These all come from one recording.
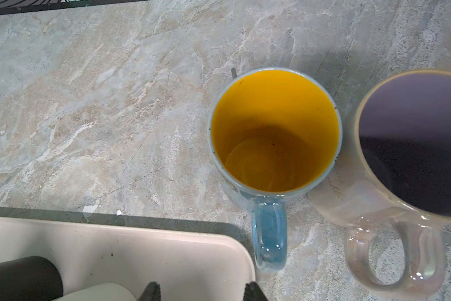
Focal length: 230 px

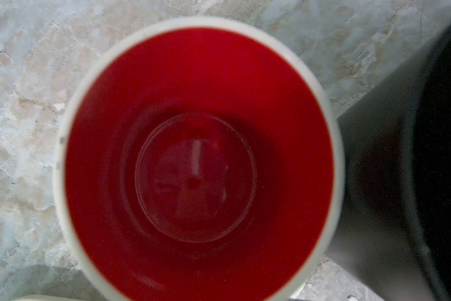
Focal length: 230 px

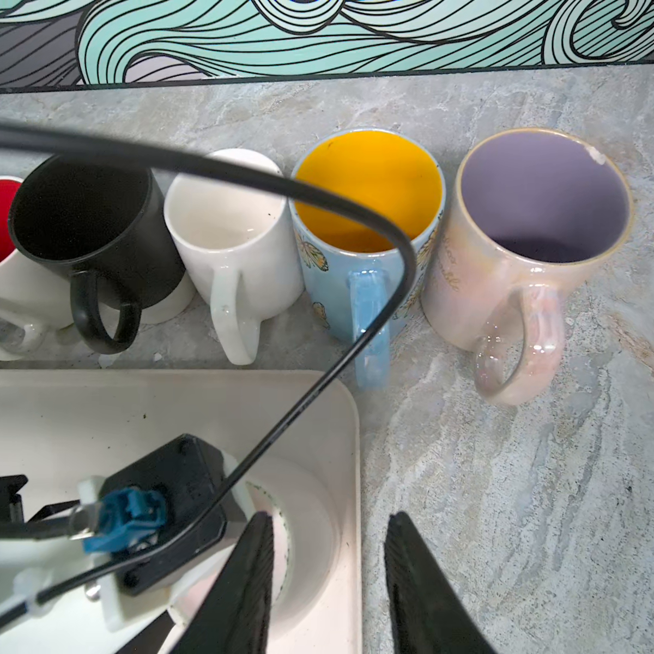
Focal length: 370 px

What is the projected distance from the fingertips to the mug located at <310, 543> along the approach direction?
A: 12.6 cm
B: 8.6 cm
B
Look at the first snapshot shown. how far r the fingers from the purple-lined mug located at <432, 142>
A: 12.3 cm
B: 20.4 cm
B
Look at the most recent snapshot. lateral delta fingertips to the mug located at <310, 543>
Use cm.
Left 0.8 cm
